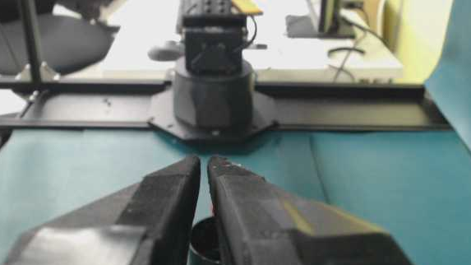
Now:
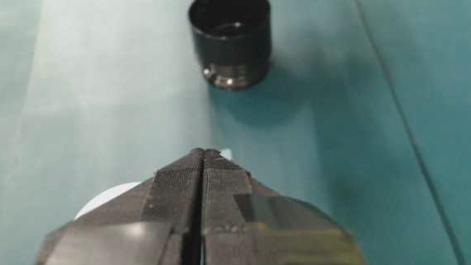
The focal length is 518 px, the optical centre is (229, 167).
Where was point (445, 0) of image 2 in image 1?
[418, 252]
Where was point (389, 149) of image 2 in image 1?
out of view
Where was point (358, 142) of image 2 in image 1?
out of view
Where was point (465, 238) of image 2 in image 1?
out of view
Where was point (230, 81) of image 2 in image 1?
out of view
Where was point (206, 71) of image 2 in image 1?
out of view
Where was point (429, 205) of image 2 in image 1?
out of view
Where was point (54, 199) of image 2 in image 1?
out of view
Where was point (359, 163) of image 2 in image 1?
out of view
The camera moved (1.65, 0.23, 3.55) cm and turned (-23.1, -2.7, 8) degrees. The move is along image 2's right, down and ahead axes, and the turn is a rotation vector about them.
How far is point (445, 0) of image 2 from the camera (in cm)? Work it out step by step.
Same point in image 1: (418, 252)
Lens distortion: small
With the camera's turn undone = (418, 252) rotated by (23.1, 2.7, -8) degrees = (447, 9)
Disparity in y = 9 - 0 = 9 px, too small to triangulate
Depth ≈ 51.6 cm
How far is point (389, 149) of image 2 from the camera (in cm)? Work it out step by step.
Same point in image 1: out of view, so can't triangulate
Depth ≈ 41.6 cm
